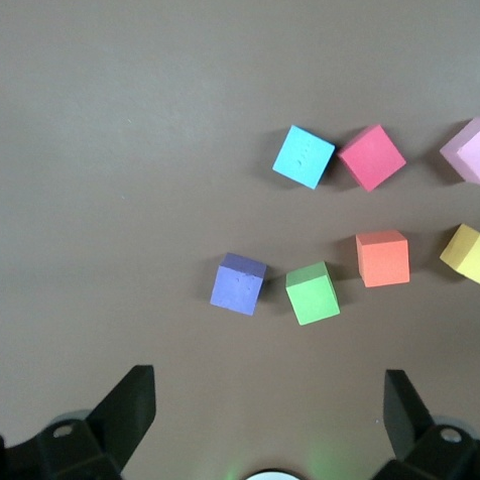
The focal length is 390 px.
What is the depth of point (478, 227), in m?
0.57
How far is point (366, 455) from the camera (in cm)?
68.0
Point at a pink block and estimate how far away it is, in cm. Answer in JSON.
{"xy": [370, 156], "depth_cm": 48.7}
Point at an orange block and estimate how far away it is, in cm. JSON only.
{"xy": [384, 265], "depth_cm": 52.2}
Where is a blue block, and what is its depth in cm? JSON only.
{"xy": [304, 156], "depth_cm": 48.5}
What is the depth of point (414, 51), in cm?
50.8
